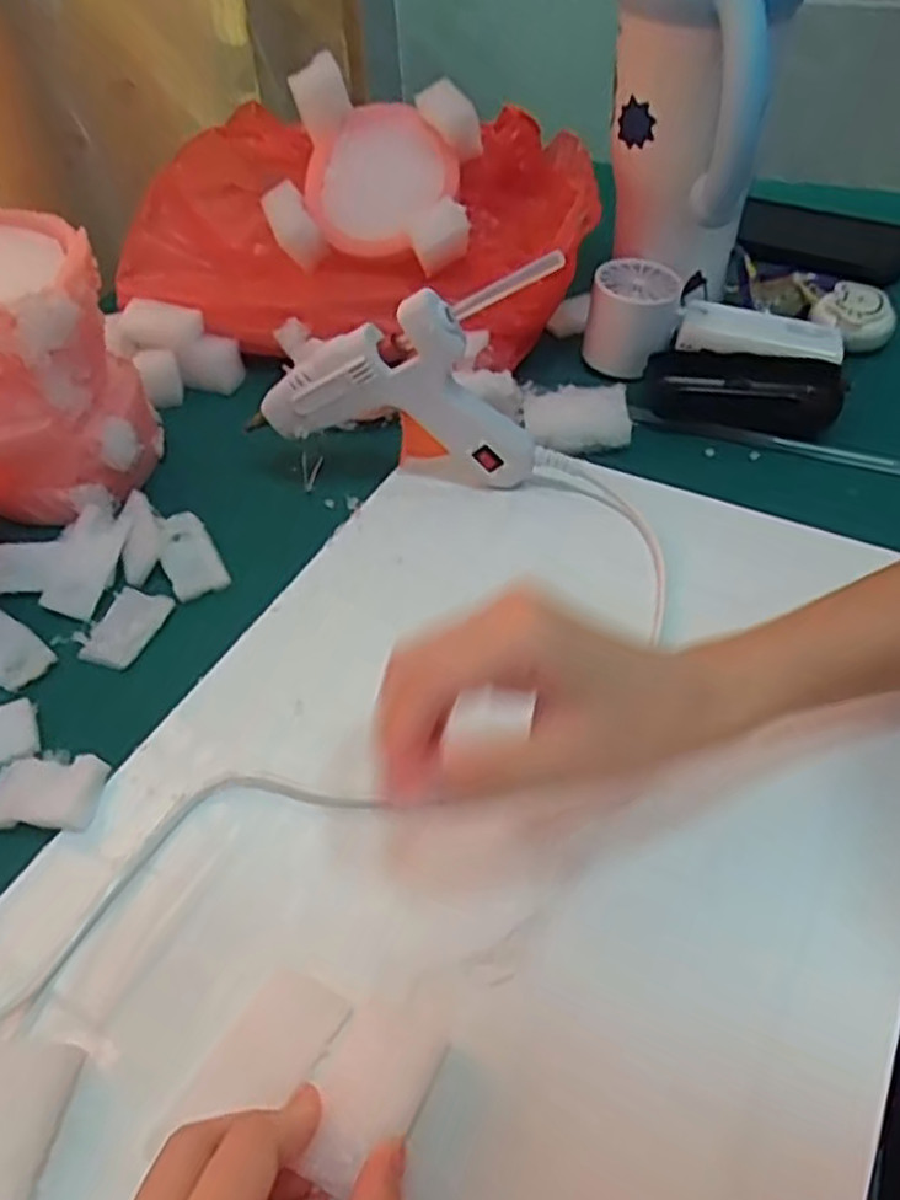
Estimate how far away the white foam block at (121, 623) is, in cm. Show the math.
Edge pixels: (159, 594), (103, 667)
Real span ≈ 4.4 cm
Apparent span = √((159 - 103)² + (667 - 594)²) = 92 px
Focal length ≈ 850 px
Depth = focal length × real span / apparent span = 850 × 4.4 / 92 = 40.7 cm
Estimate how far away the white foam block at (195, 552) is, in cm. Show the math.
Edge pixels: (170, 516), (206, 594)
Real span ≈ 4.5 cm
Apparent span = √((206 - 170)² + (594 - 516)²) = 86 px
Depth = focal length × real span / apparent span = 850 × 4.5 / 86 = 44.5 cm
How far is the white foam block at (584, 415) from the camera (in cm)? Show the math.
Edge pixels: (522, 420), (630, 418)
Real span ≈ 6.3 cm
Apparent span = √((630 - 522)² + (420 - 418)²) = 108 px
Depth = focal length × real span / apparent span = 850 × 6.3 / 108 = 49.6 cm
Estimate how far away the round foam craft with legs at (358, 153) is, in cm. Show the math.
Edge pixels: (314, 56), (314, 266)
Real span ≈ 12.8 cm
Apparent span = 266 - 56 = 210 px
Depth = focal length × real span / apparent span = 850 × 12.8 / 210 = 51.8 cm
